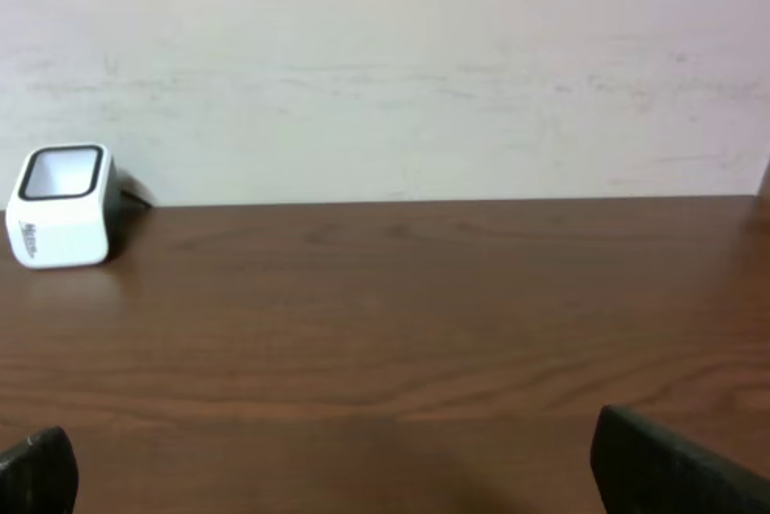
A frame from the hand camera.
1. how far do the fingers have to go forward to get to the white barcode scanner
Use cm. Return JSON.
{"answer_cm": 37.4}
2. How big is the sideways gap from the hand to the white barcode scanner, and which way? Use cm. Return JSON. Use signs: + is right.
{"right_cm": -23.8}
